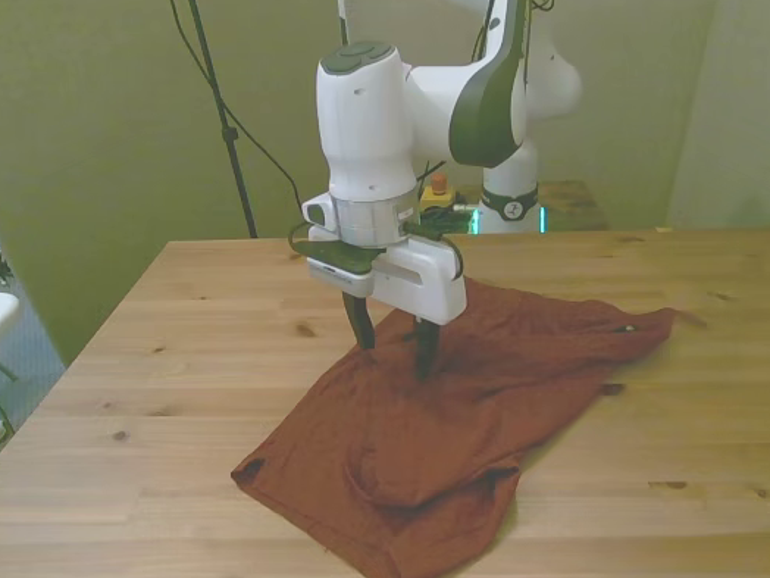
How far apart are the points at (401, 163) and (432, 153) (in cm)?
5.8
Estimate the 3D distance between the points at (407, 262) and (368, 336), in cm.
17.1
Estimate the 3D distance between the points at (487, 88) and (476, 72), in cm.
2.9
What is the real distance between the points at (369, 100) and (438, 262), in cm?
15.8
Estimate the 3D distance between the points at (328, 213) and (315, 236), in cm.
7.2
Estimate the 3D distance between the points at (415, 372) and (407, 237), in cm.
16.5
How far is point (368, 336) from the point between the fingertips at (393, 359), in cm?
4.4
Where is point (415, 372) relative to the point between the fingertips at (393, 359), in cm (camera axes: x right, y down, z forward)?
2.7, 0.9, -3.9
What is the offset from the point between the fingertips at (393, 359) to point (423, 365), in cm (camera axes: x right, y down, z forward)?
3.7, 0.2, -3.5
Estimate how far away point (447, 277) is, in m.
0.552
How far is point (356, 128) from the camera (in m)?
0.506
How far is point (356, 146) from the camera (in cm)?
51.3
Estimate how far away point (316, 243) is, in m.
0.652
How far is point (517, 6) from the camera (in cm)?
58.7
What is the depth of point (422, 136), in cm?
57.3
